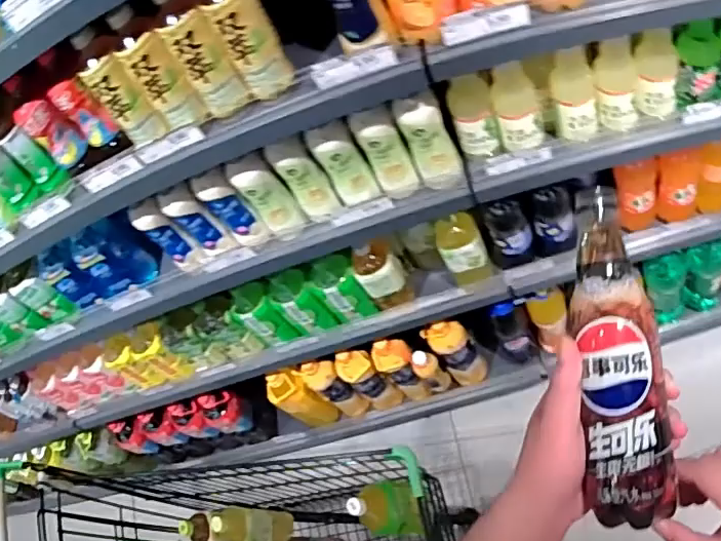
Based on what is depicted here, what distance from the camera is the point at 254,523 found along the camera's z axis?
1167 mm

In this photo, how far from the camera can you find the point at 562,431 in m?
0.395

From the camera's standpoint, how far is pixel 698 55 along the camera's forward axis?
76.4 cm

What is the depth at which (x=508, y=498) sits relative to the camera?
0.410m
